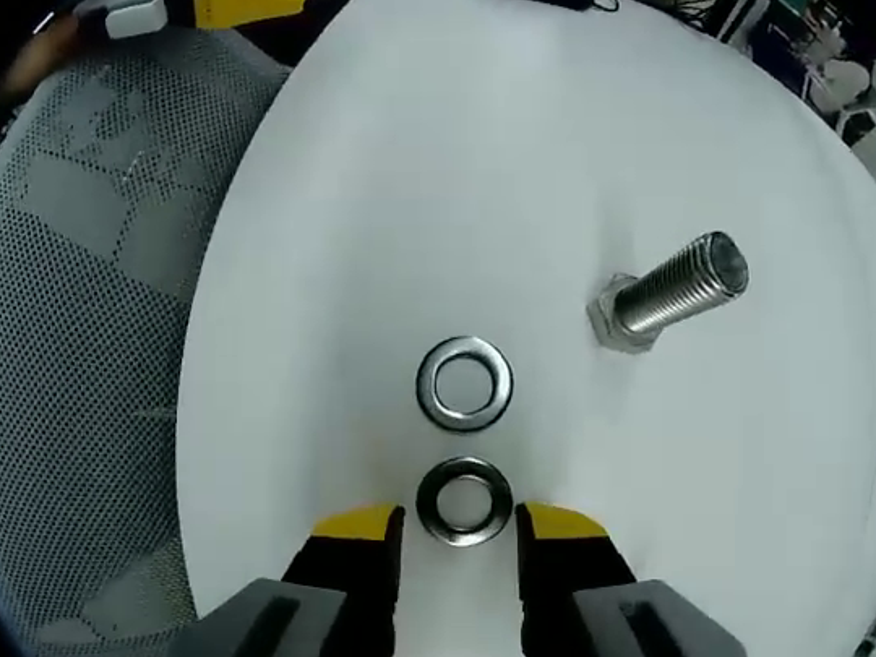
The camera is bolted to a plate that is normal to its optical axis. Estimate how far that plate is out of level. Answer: 13 degrees
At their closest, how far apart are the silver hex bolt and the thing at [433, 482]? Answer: 6.2 centimetres
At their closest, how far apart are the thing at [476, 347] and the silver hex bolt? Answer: 3.5 centimetres
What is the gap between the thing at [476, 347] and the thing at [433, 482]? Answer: 1.0 centimetres
